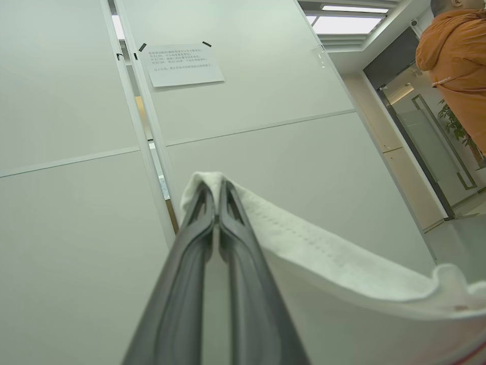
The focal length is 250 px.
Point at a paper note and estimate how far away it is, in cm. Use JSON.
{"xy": [185, 65], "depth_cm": 105.1}
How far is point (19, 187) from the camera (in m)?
0.70
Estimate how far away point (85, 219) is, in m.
0.72
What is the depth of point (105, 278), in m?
0.68
